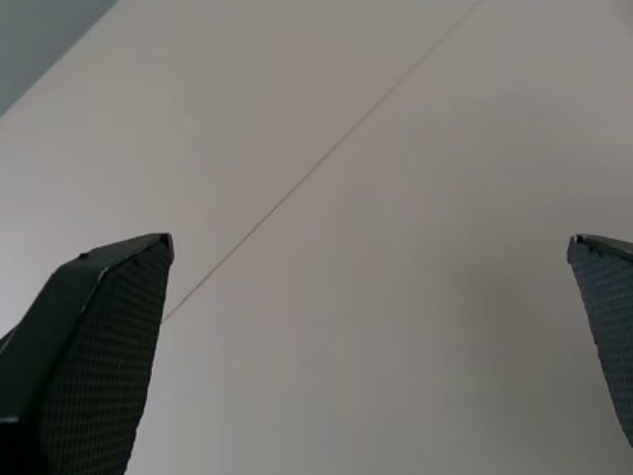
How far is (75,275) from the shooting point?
75 millimetres

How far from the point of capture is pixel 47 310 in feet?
0.23

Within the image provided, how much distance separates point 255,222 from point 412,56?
142 mm

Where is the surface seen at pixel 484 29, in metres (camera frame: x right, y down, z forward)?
(0.100, -0.124, 0.350)

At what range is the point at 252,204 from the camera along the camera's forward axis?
37.9cm

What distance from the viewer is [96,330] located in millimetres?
70

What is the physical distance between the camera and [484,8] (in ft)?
1.17

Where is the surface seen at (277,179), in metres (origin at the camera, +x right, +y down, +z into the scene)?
(-0.025, -0.037, 0.379)

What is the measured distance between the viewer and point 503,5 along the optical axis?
0.35 m

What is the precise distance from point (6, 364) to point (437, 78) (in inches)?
12.88

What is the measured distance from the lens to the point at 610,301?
0.09 m

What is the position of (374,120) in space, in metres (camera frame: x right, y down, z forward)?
(0.035, -0.071, 0.361)

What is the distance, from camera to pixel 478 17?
0.36 metres

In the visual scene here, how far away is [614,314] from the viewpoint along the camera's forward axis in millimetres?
90
